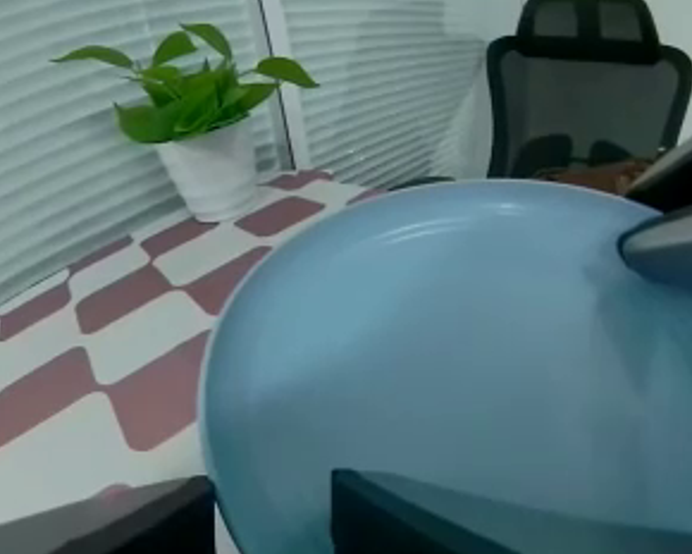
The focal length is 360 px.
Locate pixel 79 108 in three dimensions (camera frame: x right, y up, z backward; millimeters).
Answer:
(-287, 198, -317)

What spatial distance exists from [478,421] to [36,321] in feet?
1.149

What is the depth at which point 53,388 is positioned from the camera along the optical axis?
0.180 metres

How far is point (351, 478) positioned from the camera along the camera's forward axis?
0.284 ft

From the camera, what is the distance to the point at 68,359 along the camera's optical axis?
8.01 inches

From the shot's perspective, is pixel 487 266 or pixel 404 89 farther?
pixel 404 89

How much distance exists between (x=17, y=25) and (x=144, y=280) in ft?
1.032

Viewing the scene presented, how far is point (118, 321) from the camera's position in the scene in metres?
0.237

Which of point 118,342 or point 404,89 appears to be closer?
point 118,342

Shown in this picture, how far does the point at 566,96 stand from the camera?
80.4 centimetres

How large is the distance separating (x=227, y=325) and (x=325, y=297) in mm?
46

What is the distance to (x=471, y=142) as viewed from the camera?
101.5 centimetres

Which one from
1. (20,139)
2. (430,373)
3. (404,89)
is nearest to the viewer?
(430,373)

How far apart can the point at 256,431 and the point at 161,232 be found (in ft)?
1.077

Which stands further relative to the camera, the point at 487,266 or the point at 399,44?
the point at 399,44

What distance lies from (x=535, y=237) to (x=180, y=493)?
0.196 meters

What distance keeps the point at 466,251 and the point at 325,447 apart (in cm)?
12.0

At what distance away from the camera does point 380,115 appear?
68.7 cm

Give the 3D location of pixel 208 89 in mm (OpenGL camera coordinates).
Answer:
(-123, 181, -305)

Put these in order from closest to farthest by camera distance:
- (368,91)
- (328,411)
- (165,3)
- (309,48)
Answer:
(328,411), (165,3), (309,48), (368,91)

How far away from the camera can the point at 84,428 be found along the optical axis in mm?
154

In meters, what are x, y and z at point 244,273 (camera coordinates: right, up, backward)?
(-0.079, 0.004, -0.273)

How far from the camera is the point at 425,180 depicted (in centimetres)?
75.7
